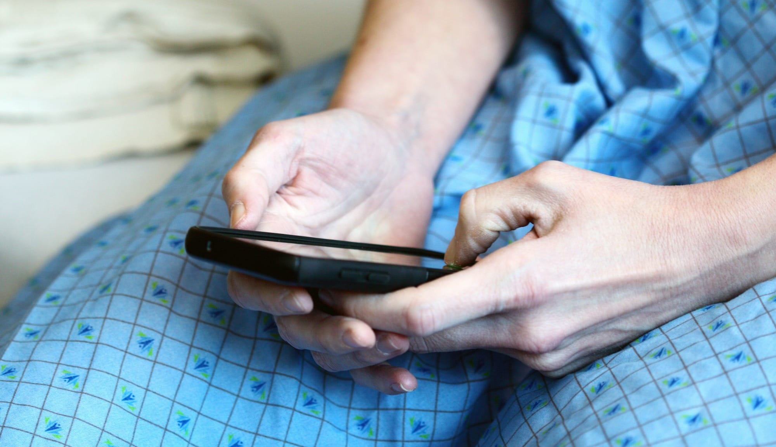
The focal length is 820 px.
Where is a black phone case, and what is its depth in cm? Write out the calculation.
Position in the image: (304, 264)
Edges: (185, 247), (448, 273)
Size in pixels = √((448 − 185)² + (273 − 247)²) = 264 px
Real size ≈ 10.2 cm
Depth = focal length × real size / size in pixels = 820 × 10.2 / 264 = 31.7 cm
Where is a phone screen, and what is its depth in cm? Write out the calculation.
Position in the image: (349, 254)
Edges: (236, 237), (444, 264)
Size in pixels = √((444 − 236)² + (264 − 237)²) = 210 px
Real size ≈ 10.3 cm
Depth = focal length × real size / size in pixels = 820 × 10.3 / 210 = 40.2 cm
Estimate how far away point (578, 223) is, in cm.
35.8
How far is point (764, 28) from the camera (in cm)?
43.0
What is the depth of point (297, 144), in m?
0.409
